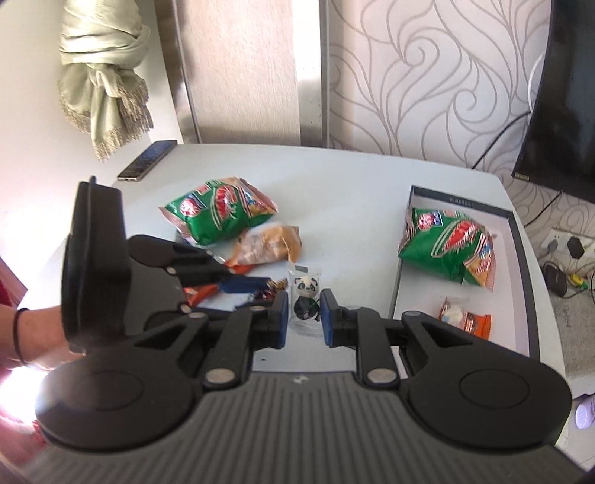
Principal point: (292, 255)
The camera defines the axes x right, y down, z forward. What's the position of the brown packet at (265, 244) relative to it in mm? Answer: (-40, 16, 304)
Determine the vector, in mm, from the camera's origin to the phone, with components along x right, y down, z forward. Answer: (-358, -129, 514)
